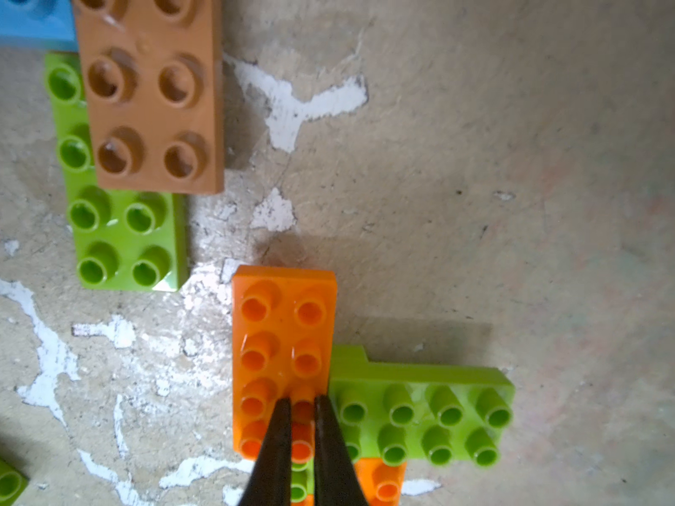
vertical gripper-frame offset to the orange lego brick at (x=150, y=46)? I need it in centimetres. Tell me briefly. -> Should be 9.8 cm up.
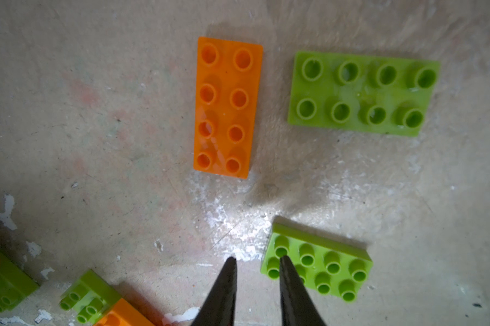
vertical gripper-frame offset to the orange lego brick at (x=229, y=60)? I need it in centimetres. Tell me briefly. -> Should be 8.9 cm up.
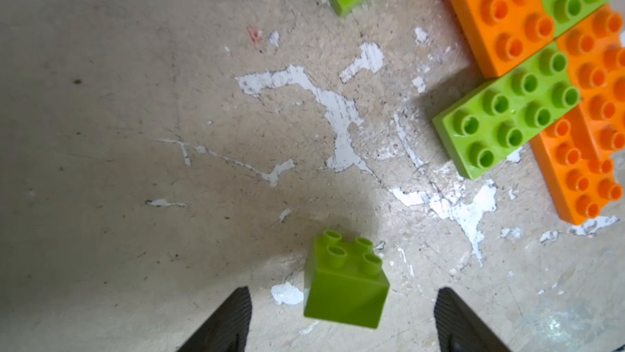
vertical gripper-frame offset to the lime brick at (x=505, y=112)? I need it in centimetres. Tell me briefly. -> Should be 5.4 cm up.
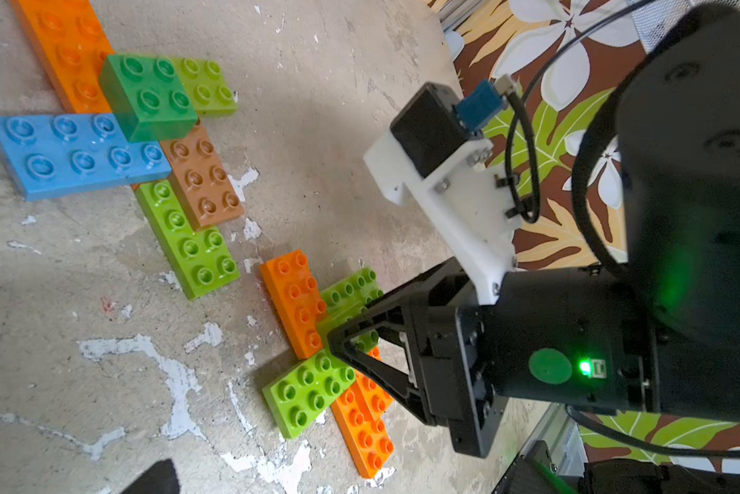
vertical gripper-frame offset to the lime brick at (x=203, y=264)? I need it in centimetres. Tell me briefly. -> Should be 0.6 cm up.
